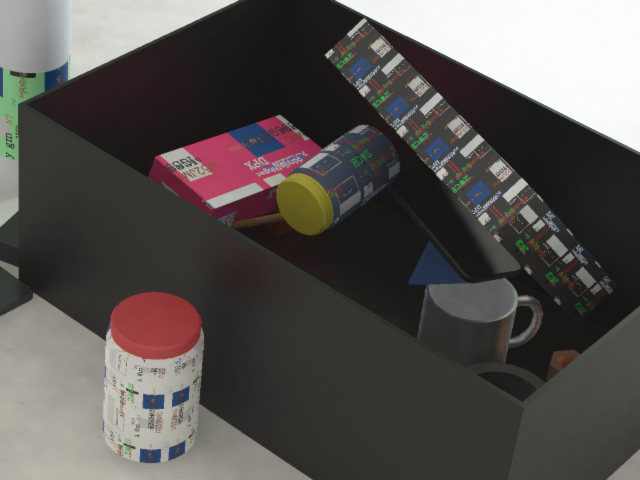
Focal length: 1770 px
1. Can you tell how far the box at (235, 169) is from the camera? I need it in metres. Round it. Return JSON.
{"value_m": 1.8}
2. need distance the jar at (152, 377) to pixel (354, 1)
I need it in metres. Round it. Return JSON.
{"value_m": 1.0}
3. Which is the more distant of the pen at (257, 221) and pixel (533, 457)? Return JSON.
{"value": "pen at (257, 221)"}
4. Estimate the distance between the camera and pixel (146, 336). I need it in metres. Round it. Return JSON.
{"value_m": 1.6}
5. Where along the depth axis is the jar at (152, 377), counting from the camera? I need it in metres. Round it. Return JSON.
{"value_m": 1.6}
6. How far does the camera sit from pixel (409, 450)? I need it in metres. Round it. Return JSON.
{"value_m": 1.5}
7. I need to know which of pixel (261, 179) and pixel (354, 1) is farther from the camera. Return JSON.
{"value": "pixel (354, 1)"}
8. Farther one, pixel (139, 387) or pixel (138, 68)? Return JSON.
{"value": "pixel (138, 68)"}
